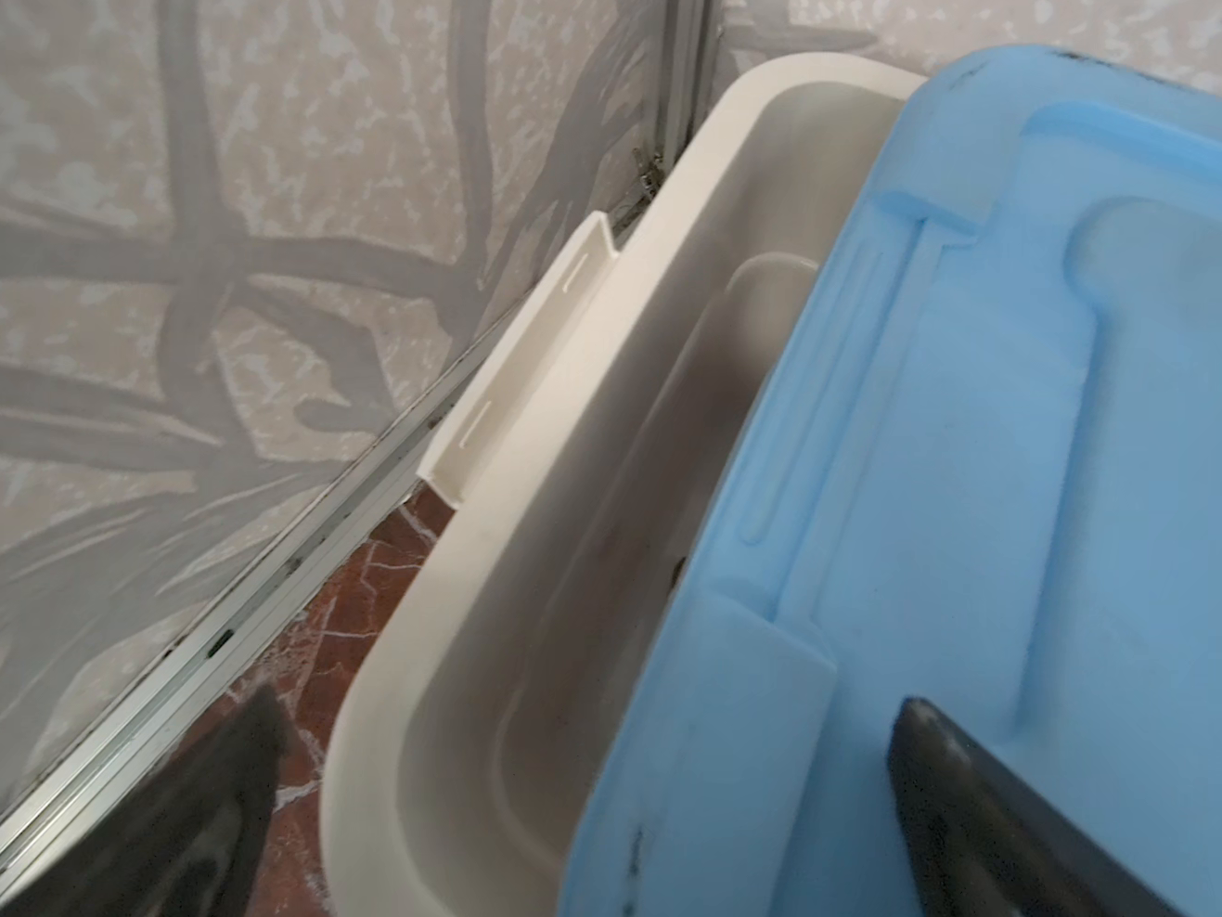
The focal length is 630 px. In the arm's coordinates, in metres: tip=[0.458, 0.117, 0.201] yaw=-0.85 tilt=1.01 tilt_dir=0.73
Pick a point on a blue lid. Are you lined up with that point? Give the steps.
Blue lid: at (1095, 502)
Going straight down, the gripper lands at: (577, 745)
Gap right in the picture ≈ 0.099 m
Gap up in the picture ≈ 0.037 m
Picture right, in the arm's axes = (cos(yaw), sin(yaw)) = (cos(-0.85), sin(-0.85)) = (0.660, -0.751)
Picture up, in the arm's axes = (-sin(yaw), cos(yaw)) = (0.751, 0.660)
Move = gap right × picture right + gap up × picture up = 0.099 × (0.660, -0.751) + 0.037 × (0.751, 0.660) = (0.093, -0.050) m
Target = tip + move = (0.458, 0.117) + (0.093, -0.050) = (0.551, 0.067) m
Length of the move = √(0.093² + (-0.050)²) = 0.106 m
Lined up (within 0.02 m)? 0.106 ≥ 0.02, so no
